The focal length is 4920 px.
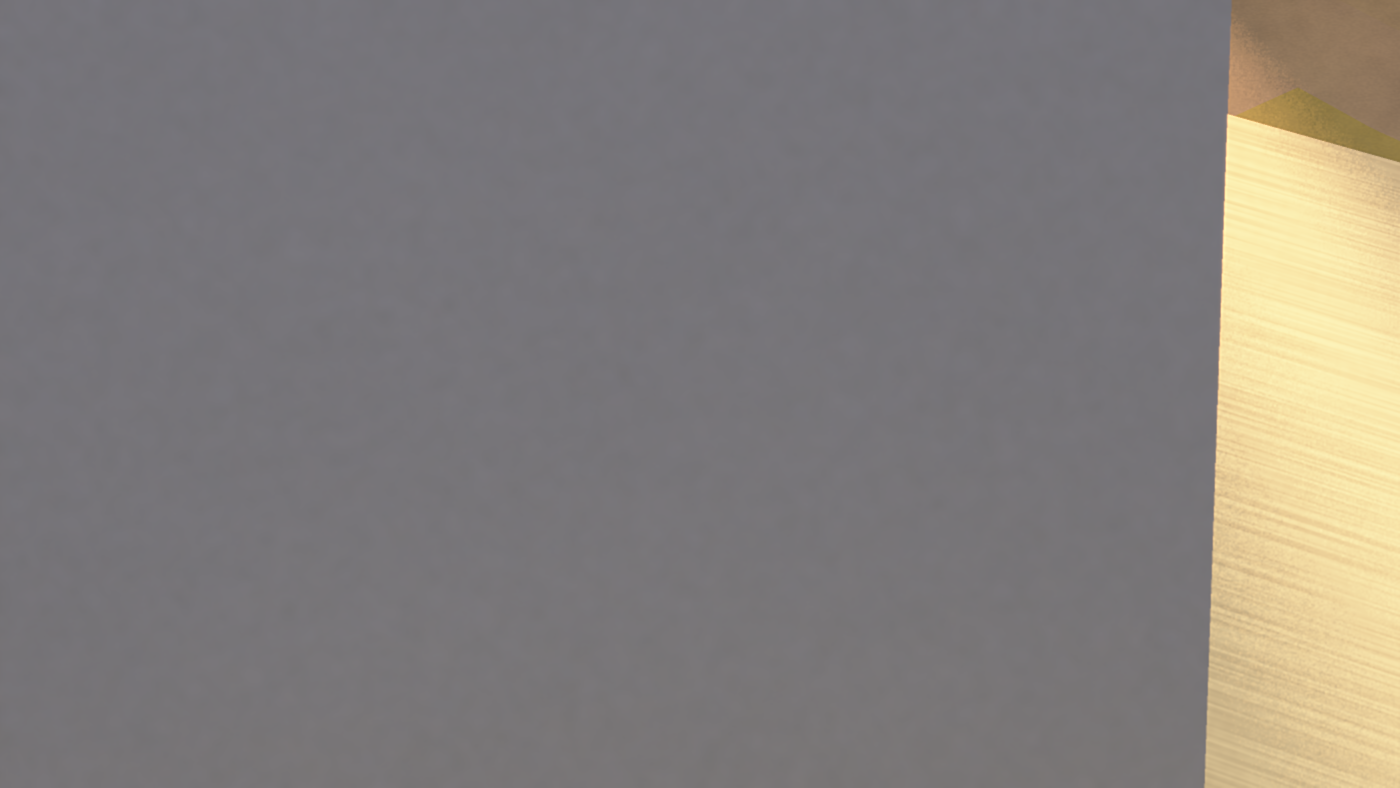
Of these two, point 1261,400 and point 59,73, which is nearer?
point 59,73

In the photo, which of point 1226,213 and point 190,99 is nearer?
point 190,99

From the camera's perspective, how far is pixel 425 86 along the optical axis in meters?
0.64

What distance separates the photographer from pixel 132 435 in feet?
2.19

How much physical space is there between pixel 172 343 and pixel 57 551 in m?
0.04

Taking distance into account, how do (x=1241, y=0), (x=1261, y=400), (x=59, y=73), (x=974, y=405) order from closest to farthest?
(x=59, y=73) → (x=974, y=405) → (x=1261, y=400) → (x=1241, y=0)

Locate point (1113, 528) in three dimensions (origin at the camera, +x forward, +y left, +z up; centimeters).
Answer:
(69.4, -5.8, -1.9)

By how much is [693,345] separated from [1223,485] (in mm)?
183

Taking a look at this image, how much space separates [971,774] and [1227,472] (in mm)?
132

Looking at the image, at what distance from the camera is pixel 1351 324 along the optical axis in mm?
867

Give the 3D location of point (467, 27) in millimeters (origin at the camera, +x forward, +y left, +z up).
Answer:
(638, 30, 47)

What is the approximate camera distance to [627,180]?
2.144 feet

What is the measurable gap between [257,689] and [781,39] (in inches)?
4.86

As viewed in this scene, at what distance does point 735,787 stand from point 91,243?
0.13 metres

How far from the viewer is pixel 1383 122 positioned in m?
0.93

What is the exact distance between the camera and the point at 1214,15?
0.65m

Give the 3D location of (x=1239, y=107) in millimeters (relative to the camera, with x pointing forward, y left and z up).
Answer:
(932, -102, 54)

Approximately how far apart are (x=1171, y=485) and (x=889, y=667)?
0.05 m

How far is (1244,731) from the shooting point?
30.33 inches

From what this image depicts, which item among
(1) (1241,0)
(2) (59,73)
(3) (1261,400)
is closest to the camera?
(2) (59,73)

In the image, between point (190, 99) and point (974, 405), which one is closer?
point (190, 99)

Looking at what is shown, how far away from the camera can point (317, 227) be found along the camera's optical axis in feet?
2.14

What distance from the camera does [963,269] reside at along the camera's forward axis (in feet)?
2.19
